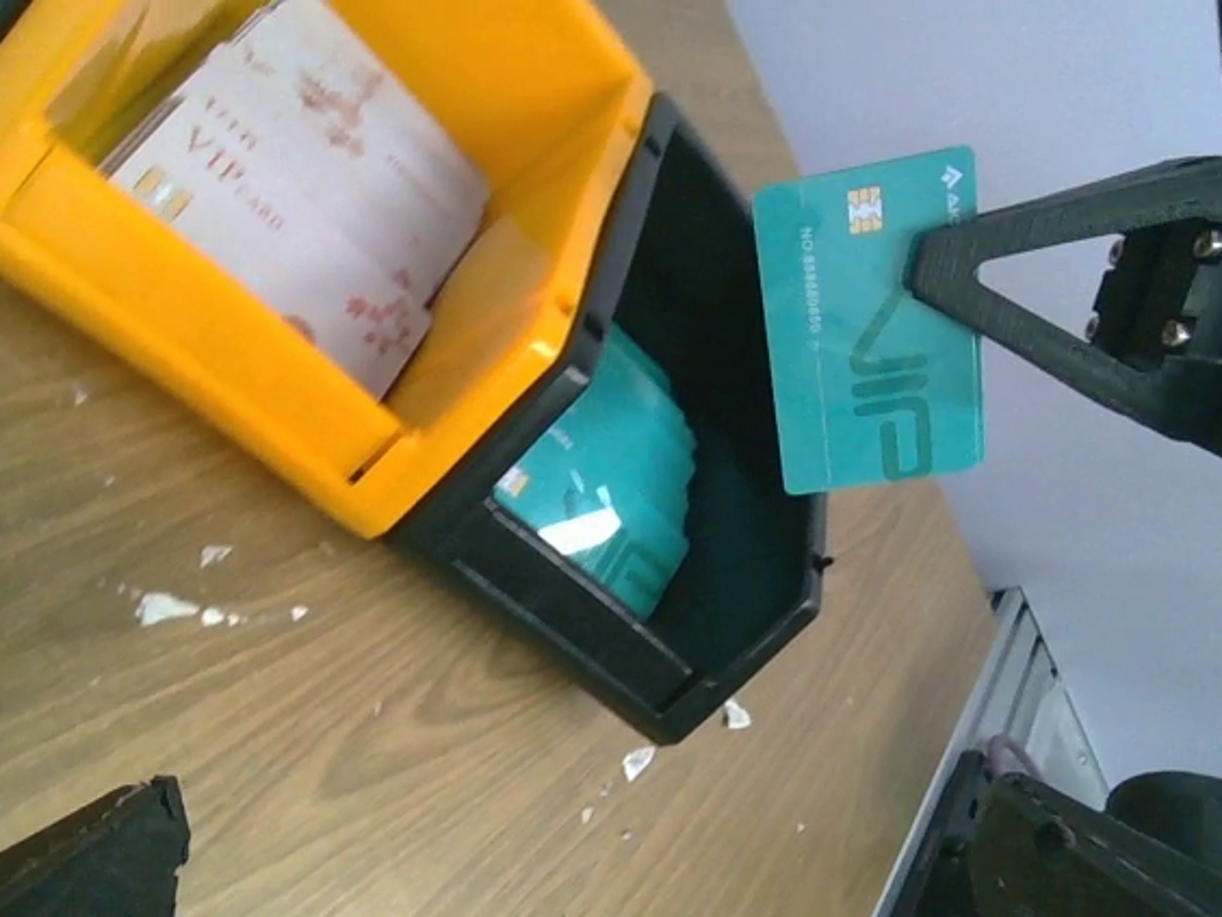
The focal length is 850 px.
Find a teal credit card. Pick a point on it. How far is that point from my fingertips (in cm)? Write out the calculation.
Where the fingertips would meet: pixel (575, 834), depth ≈ 9.5 cm
Teal credit card: pixel (878, 373), depth ≈ 23.3 cm
Forward = object depth − fingertip depth = 23.3 − 9.5 = 13.8 cm
Right of the fingertips ≈ 8.4 cm
Down from the fingertips ≈ -7.7 cm
Distance = √(forward² + right² + down²) = √(13.8² + 8.4² + (-7.7)²) = 17.9 cm
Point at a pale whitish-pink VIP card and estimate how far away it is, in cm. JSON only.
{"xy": [198, 163], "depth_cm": 21.8}
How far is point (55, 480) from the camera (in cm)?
19.2
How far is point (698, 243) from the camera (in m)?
0.325
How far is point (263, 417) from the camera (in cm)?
19.6
